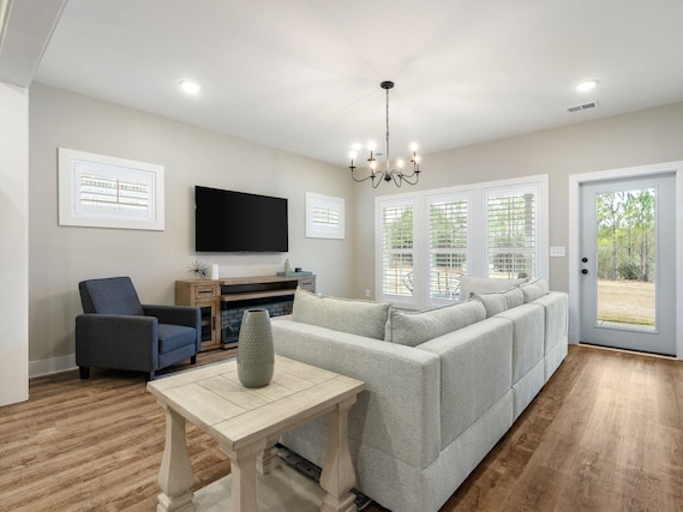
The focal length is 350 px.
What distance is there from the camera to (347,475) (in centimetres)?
147

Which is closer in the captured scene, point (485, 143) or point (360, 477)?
point (360, 477)

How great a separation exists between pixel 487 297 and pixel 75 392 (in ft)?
11.0

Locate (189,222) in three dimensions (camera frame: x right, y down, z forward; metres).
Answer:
(-1.86, -0.42, 4.37)

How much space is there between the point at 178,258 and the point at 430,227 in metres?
3.70

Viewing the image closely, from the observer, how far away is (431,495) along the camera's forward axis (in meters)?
1.42

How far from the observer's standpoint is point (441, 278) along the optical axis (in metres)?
5.51

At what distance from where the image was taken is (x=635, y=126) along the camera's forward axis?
379 cm

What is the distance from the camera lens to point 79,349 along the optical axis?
3189mm

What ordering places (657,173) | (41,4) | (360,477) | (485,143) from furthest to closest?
1. (485,143)
2. (657,173)
3. (41,4)
4. (360,477)

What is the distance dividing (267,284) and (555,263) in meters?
3.90

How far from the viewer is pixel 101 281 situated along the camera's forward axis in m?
3.44

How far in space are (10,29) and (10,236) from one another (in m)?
1.44

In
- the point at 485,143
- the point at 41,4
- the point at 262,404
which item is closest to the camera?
the point at 262,404

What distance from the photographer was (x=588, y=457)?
6.24 ft

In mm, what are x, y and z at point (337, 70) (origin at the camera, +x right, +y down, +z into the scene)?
(-26, -1600, 3008)

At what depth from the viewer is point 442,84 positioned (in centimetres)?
325

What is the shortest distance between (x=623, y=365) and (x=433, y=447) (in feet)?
10.5

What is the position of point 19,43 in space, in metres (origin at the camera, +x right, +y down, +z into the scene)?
(-2.00, -1.33, 2.26)

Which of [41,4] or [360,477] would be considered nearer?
[360,477]

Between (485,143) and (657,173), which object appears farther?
(485,143)

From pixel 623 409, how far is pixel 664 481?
891mm

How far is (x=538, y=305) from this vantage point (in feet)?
9.21
